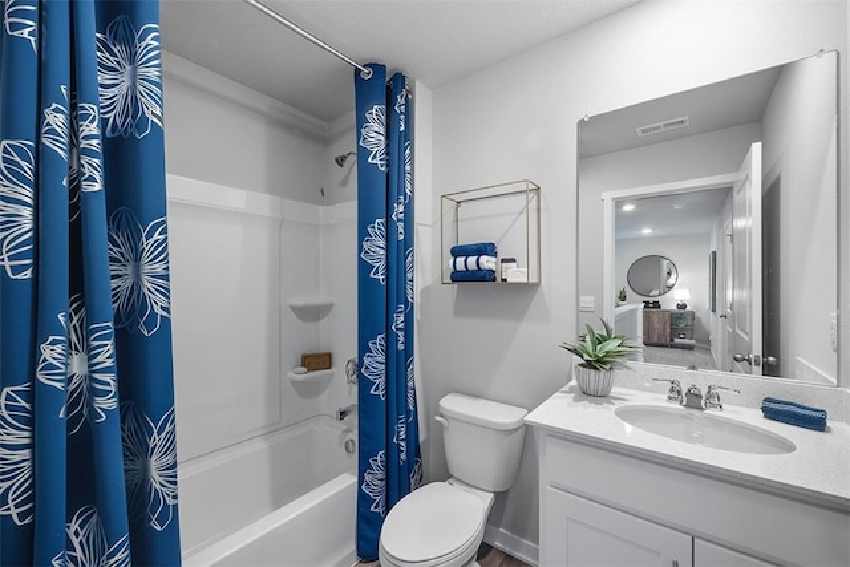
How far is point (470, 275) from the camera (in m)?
1.707
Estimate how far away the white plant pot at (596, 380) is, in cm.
136.0
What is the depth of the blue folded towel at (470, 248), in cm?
171.6
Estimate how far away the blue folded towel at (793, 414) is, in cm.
107.4
